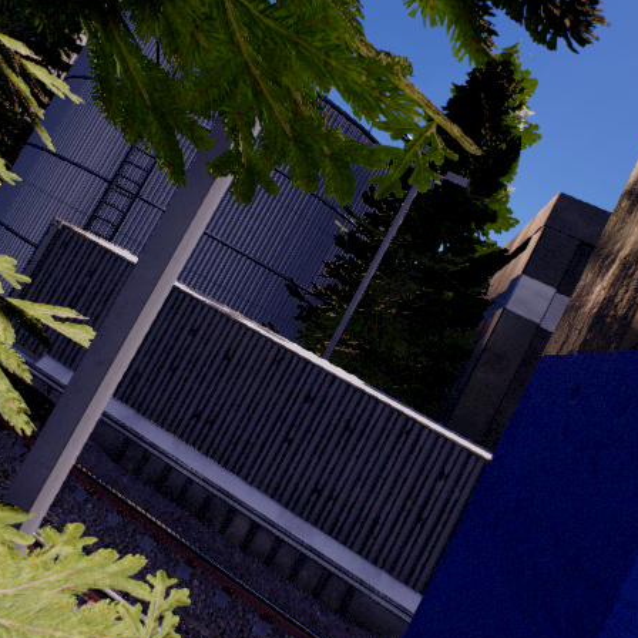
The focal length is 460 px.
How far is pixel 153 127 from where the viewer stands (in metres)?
1.73

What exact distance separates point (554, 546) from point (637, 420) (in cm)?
30

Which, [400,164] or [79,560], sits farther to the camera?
[79,560]

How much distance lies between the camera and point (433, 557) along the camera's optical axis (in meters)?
7.58

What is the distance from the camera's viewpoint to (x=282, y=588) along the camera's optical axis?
8.98 metres

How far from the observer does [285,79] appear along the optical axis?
134 centimetres

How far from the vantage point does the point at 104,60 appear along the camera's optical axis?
5.19 feet

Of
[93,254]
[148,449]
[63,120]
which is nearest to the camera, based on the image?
[148,449]

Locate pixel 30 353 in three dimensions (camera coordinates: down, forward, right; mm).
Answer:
(665, 8958, -5716)

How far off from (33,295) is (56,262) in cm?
80

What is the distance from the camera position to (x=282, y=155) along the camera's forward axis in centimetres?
163

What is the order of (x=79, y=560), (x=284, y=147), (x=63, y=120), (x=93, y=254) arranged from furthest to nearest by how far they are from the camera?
(x=63, y=120)
(x=93, y=254)
(x=79, y=560)
(x=284, y=147)

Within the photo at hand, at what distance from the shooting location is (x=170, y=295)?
28.5 ft

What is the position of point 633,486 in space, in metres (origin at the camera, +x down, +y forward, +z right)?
(0.29, 0.82, 0.54)

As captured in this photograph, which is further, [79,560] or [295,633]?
[295,633]

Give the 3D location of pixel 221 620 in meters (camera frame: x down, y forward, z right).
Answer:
(4.70, 7.41, -1.54)

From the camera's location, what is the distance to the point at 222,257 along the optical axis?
15.3 meters

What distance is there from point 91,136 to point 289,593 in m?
15.2

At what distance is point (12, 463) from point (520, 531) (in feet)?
31.3

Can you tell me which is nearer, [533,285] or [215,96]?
[215,96]

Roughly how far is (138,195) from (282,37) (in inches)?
598

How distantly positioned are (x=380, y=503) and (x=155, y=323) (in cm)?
517

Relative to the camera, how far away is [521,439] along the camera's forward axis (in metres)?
1.42
